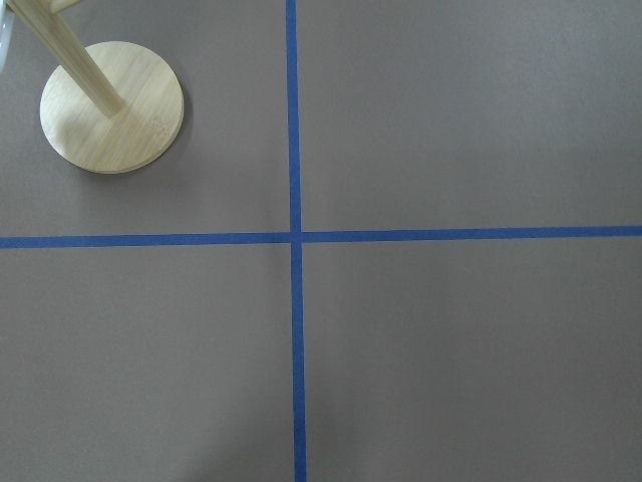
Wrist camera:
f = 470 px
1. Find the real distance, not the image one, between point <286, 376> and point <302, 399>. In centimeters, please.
Around 2.4 cm.
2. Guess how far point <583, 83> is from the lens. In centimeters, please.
Maybe 46.6 cm.
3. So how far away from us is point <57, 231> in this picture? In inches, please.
I'd estimate 16.4 in.
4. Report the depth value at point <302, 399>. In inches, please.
Point <302, 399> sits about 15.8 in away.
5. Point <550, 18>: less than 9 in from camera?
no
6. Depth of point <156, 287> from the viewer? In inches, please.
The camera is 16.2 in from point <156, 287>.
